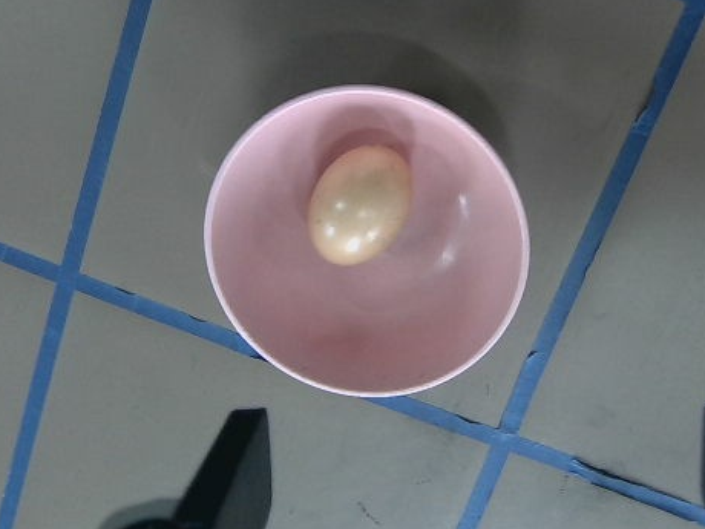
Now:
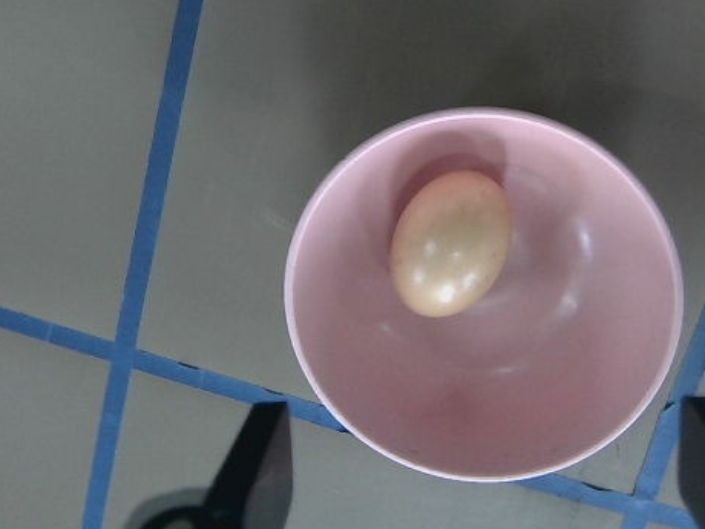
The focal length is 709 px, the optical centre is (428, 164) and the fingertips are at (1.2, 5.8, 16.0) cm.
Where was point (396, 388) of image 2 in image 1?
[300, 320]
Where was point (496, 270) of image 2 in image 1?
[396, 230]
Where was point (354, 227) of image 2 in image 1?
[274, 181]
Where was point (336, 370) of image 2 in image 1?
[249, 302]
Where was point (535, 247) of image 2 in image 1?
[428, 213]
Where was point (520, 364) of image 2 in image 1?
[404, 306]
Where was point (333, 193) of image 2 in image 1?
[253, 146]
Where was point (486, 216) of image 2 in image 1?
[392, 185]
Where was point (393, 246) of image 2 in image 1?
[311, 202]
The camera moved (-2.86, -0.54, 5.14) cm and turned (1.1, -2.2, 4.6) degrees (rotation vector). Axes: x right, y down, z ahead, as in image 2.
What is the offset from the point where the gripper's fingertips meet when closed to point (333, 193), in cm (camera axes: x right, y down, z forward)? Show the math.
Same point in image 1: (253, 146)
Lens distortion: small
Corrected for the turn = (253, 146) rotated by (-1.1, 2.2, -4.6) degrees = (281, 173)
Parallax in x = 281 - 333 = -52 px
Pixels from centre = 281 - 428 = -147 px
Depth = (focal length · move right - pixels from centre · move ahead) / parallax = (709 · (-2.86) - (-147) · 5.14) / (-52) = (-2027.74 - (-755.58)) / (-52) = -1272.16 / (-52) = 24.5 cm
Right of the camera = (x - centre x) · depth / focal length = (333 - 428) · 24.5 / 709 = -3.3 cm
Down from the camera = (y - centre y) · depth / focal length = (193 - 164) · 24.5 / 709 = 1.0 cm
Offset = (right, down, depth) - fingertips = (-3.3, 1.0, 24.5) - (1.2, 5.8, 16.0) = (-4.5, -4.8, 8.5) cm
Would the fingertips close on that exact spot? no
